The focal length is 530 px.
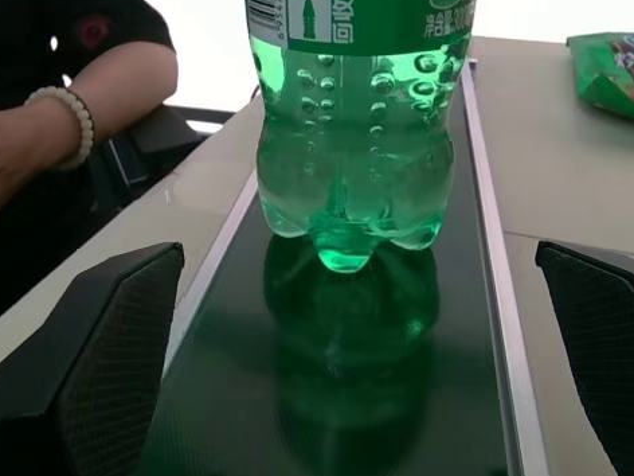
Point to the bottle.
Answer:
[353,85]

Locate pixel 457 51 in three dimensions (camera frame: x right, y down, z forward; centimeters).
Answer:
(3.8, -5.1, 14.3)

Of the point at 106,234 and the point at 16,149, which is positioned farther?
the point at 16,149

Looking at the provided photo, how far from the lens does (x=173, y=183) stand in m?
0.336

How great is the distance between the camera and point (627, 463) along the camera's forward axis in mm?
76

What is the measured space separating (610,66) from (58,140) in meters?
0.474

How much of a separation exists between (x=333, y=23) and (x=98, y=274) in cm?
8.5

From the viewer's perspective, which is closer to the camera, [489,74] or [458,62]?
[458,62]

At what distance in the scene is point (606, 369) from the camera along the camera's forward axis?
8.1cm

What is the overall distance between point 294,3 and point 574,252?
0.284 feet

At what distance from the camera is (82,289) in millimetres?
75

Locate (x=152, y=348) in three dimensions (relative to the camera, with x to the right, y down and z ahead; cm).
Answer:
(-2.6, 1.8, 8.5)

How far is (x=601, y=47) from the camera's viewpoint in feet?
1.452

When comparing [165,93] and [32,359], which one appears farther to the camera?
[165,93]

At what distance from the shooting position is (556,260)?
0.319 feet

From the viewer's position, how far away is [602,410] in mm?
83

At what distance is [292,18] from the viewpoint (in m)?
0.132
